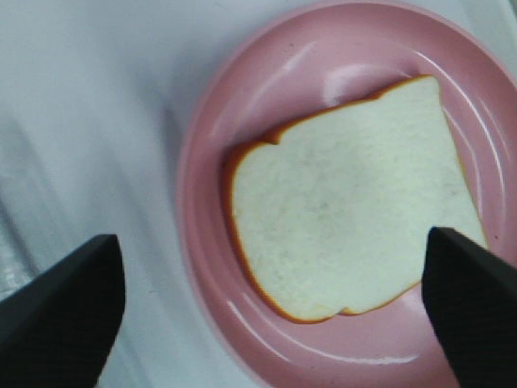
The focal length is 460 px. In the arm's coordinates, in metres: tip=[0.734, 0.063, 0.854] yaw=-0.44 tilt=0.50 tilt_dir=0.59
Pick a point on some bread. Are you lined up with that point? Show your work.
Bread: pixel (334, 200)
Spot straight below the gripper: (205, 219)
Error right in the image: about 0.062 m
Error up in the image: about 0.009 m
Image right, in the arm's axes = (cos(yaw), sin(yaw)) = (cos(-0.44), sin(-0.44)) = (0.905, -0.426)
Image up, in the arm's axes = (-sin(yaw), cos(yaw)) = (0.426, 0.905)
Move = error right * image right + error up * image up = 0.062 * (0.905, -0.426) + 0.009 * (0.426, 0.905) = (0.060, -0.018) m
Target = tip + move = (0.734, 0.063) + (0.060, -0.018) = (0.794, 0.045) m
Distance to move = sqrt(0.060^2 + (-0.018)^2) = 0.063 m
Lined up (within 0.02 m)? 0.063 >= 0.02, so no
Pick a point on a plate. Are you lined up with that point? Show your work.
Plate: pixel (332, 51)
Spot straight below the gripper: (205, 219)
Error right in the image: about 0.068 m
Error up in the image: about 0.090 m
Image right, in the arm's axes = (cos(yaw), sin(yaw)) = (cos(-0.44), sin(-0.44)) = (0.905, -0.426)
Image up, in the arm's axes = (-sin(yaw), cos(yaw)) = (0.426, 0.905)
Move = error right * image right + error up * image up = 0.068 * (0.905, -0.426) + 0.090 * (0.426, 0.905) = (0.100, 0.052) m
Target = tip + move = (0.734, 0.063) + (0.100, 0.052) = (0.834, 0.115) m
Distance to move = sqrt(0.100^2 + 0.052^2) = 0.113 m
Lined up (within 0.02 m)? 0.113 >= 0.02, so no
